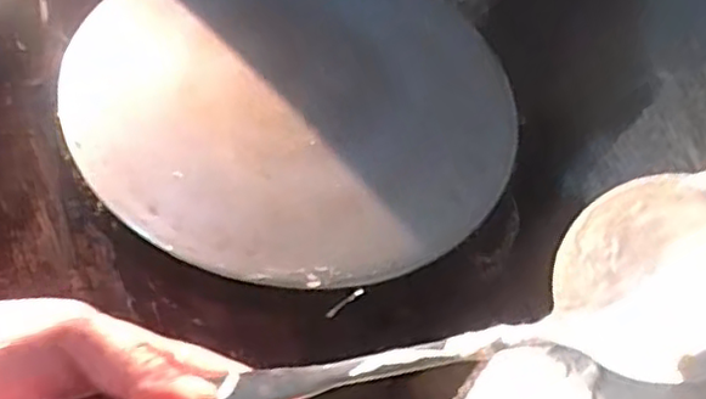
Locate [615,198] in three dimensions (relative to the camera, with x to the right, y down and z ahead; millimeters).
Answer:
(127, 0, 397)

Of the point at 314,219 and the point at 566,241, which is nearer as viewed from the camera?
the point at 566,241

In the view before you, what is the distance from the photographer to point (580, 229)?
0.401m

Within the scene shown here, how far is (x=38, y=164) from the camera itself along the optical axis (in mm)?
904

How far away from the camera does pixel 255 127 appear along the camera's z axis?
65.1 centimetres

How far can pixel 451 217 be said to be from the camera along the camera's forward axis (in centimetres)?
63.4

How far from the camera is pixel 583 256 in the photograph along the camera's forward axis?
0.401 m

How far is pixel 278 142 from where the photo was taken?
646 mm

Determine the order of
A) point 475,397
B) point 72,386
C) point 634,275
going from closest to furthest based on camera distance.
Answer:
point 72,386 → point 634,275 → point 475,397

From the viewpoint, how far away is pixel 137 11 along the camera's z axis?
697mm

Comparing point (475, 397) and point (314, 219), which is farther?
point (314, 219)

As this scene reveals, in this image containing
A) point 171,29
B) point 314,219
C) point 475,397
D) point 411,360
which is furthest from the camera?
point 171,29

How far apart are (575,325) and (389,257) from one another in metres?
0.238

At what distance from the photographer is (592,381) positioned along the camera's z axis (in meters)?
0.559

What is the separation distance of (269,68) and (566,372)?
34.2cm

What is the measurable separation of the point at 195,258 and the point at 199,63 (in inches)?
7.43

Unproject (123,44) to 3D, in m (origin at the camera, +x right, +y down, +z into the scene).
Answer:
(-0.200, -0.135, 0.672)

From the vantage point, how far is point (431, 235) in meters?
0.620

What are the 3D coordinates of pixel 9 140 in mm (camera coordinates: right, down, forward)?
(-368, -63, 814)

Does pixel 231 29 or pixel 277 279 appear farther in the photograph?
pixel 231 29

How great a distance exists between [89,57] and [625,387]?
49.4 cm

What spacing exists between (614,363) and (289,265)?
27.7 cm

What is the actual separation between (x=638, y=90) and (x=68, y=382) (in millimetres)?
838
